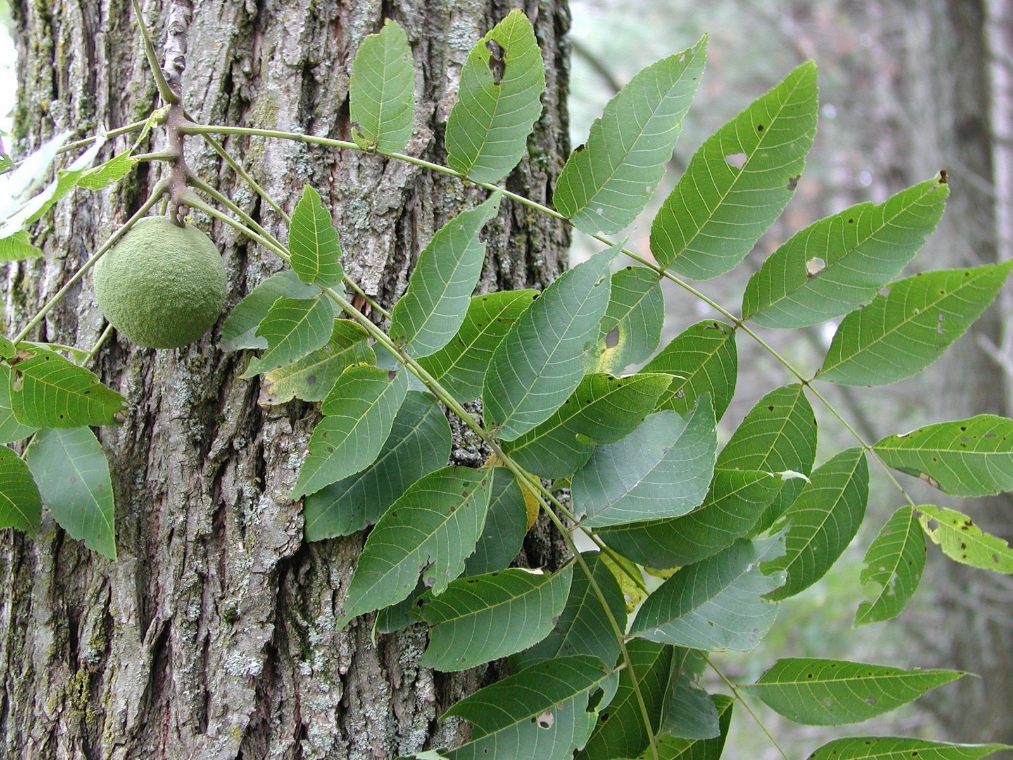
Input: Is distance camera to the green leaflet located at (737, 182) smaller than 30 cm?
A. Yes
B. No
Output: B
Input: What is the distance between the camera and the round green husk?
A. 14.1 cm
B. 23.9 cm
C. 40.5 cm
Output: C
Input: Please tell me the depth of the spot at (299, 375) as seen from the camera.
A. 22.1 cm
B. 41.4 cm
Output: B
Input: Estimate the camera's range to the spot at (686, 588).
A. 28.4 cm
B. 39.9 cm
Output: B
Input: What's the depth of the spot at (781, 163) in this frame?
A. 39.8 cm
B. 20.0 cm
C. 5.1 cm
D. 10.1 cm
Output: A
Input: What depth does the camera see the spot at (495, 117) at?
A. 42.3 cm
B. 7.1 cm
C. 23.3 cm
D. 12.9 cm
Output: A
